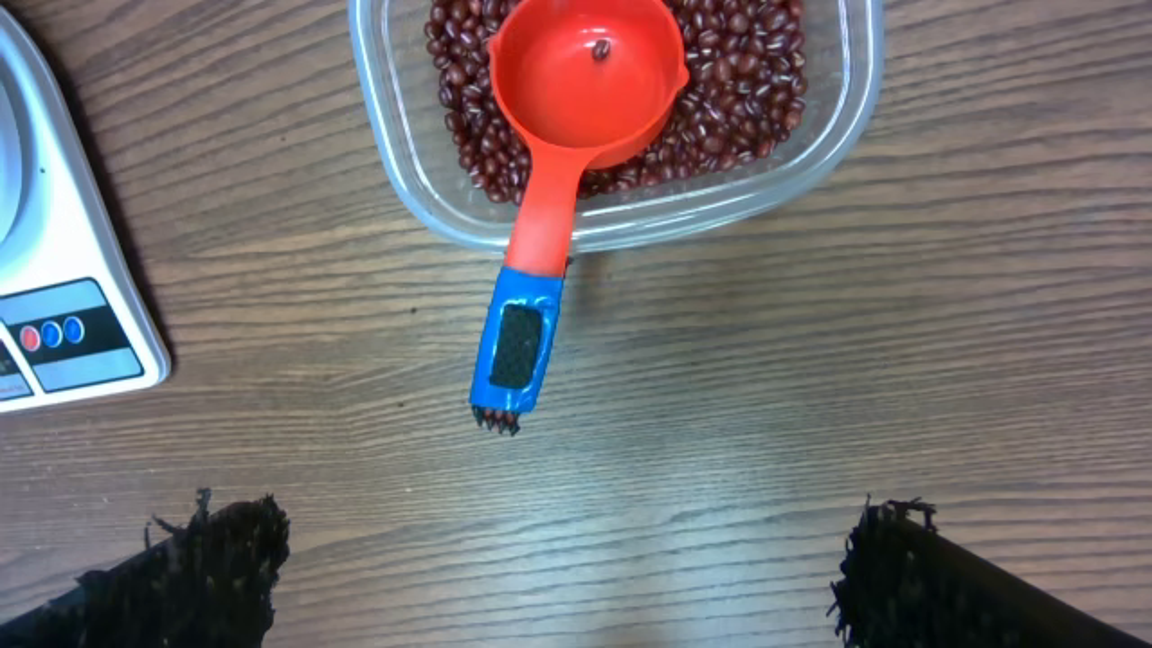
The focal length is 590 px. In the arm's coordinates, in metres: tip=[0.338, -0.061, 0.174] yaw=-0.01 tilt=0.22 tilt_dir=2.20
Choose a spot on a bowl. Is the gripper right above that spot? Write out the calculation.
Bowl: pixel (650, 215)
Going straight down, the gripper lands at: (625, 298)
Error right in the picture ~ 0.011 m
Error up in the picture ~ 0.043 m
Picture right, in the arm's axes = (cos(yaw), sin(yaw)) = (cos(-0.01), sin(-0.01)) = (1.000, -0.010)
Picture up, in the arm's axes = (-sin(yaw), cos(yaw)) = (0.010, 1.000)
Move = error right * picture right + error up * picture up = 0.011 * (1.000, -0.010) + 0.043 * (0.010, 1.000) = (0.011, 0.043) m
Target = tip + move = (0.338, -0.061) + (0.011, 0.043) = (0.349, -0.018) m
Length of the move = sqrt(0.011**2 + 0.043**2) = 0.044 m
Lined up (within 0.02 m)? 0.044 >= 0.02, so no
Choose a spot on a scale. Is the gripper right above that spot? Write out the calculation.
Scale: pixel (81, 348)
Going straight down, the gripper lands at: (625, 298)
Error right in the picture ~ -0.281 m
Error up in the picture ~ -0.033 m
Picture right, in the arm's axes = (cos(yaw), sin(yaw)) = (cos(-0.01), sin(-0.01)) = (1.000, -0.010)
Picture up, in the arm's axes = (-sin(yaw), cos(yaw)) = (0.010, 1.000)
Move = error right * picture right + error up * picture up = -0.281 * (1.000, -0.010) + (-0.033) * (0.010, 1.000) = (-0.281, -0.030) m
Target = tip + move = (0.338, -0.061) + (-0.281, -0.030) = (0.057, -0.091) m
Length of the move = sqrt((-0.281)**2 + (-0.030)**2) = 0.283 m
Lined up (within 0.02 m)? 0.283 >= 0.02, so no
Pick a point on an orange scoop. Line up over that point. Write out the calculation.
Orange scoop: pixel (585, 99)
Going straight down, the gripper lands at: (625, 298)
Error right in the picture ~ -0.013 m
Error up in the picture ~ 0.081 m
Picture right, in the arm's axes = (cos(yaw), sin(yaw)) = (cos(-0.01), sin(-0.01)) = (1.000, -0.010)
Picture up, in the arm's axes = (-sin(yaw), cos(yaw)) = (0.010, 1.000)
Move = error right * picture right + error up * picture up = -0.013 * (1.000, -0.010) + 0.081 * (0.010, 1.000) = (-0.012, 0.081) m
Target = tip + move = (0.338, -0.061) + (-0.012, 0.081) = (0.326, 0.020) m
Length of the move = sqrt((-0.012)**2 + 0.081**2) = 0.082 m
Lined up before moving (within 0.02 m)? 0.082 >= 0.02, so no
